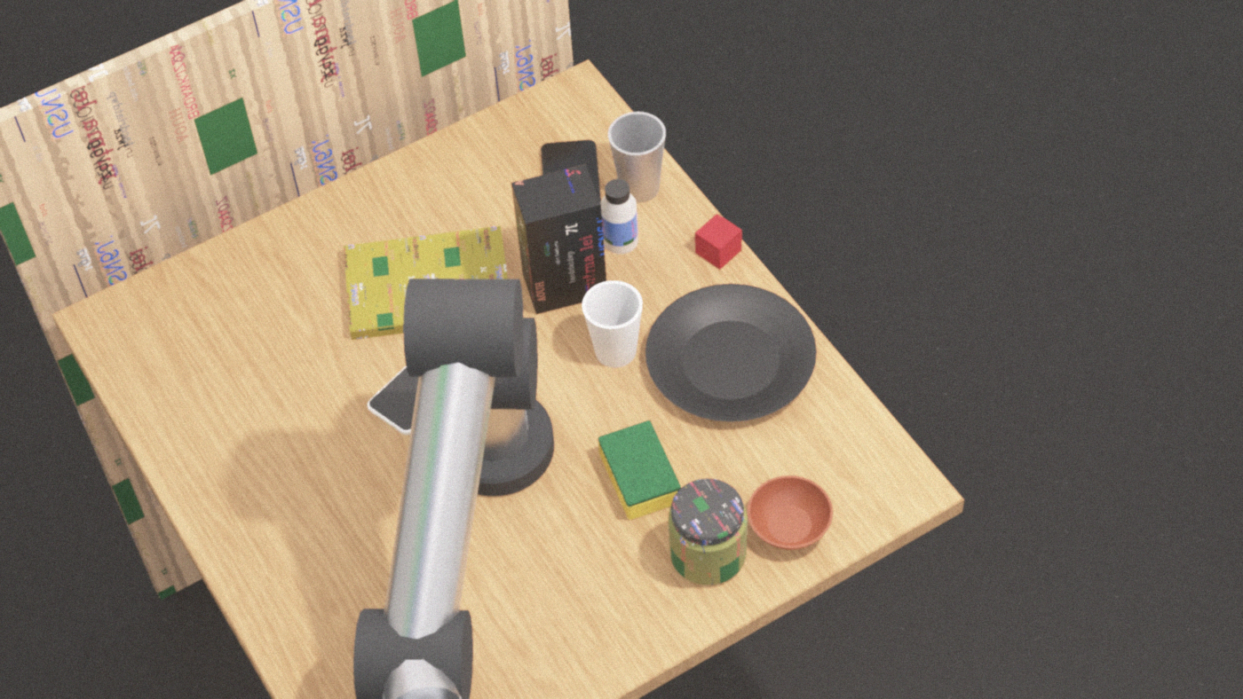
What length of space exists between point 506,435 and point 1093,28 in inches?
76.65

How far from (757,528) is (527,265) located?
1.403ft

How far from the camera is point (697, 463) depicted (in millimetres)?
2470

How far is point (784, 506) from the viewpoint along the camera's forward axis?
242.6 cm

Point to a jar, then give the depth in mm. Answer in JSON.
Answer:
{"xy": [708, 531], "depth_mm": 2302}

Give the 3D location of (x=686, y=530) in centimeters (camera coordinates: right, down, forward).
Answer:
(7.0, 19.4, 230.4)

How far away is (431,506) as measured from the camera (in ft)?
7.16

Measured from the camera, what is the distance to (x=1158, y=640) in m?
3.20

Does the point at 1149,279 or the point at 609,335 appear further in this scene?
the point at 1149,279

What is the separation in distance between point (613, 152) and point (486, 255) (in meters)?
0.20

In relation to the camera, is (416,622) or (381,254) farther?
(381,254)

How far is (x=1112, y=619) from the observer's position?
3.22 m

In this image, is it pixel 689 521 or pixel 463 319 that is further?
pixel 689 521

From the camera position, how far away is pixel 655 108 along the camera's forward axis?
152.31 inches

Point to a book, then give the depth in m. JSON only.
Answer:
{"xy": [406, 259], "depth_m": 2.644}

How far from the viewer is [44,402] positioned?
3541 millimetres

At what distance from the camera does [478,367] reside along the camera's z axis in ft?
7.10

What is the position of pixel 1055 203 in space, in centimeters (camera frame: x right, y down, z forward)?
(74.4, -25.1, 370.0)

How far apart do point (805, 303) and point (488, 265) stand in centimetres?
107.1
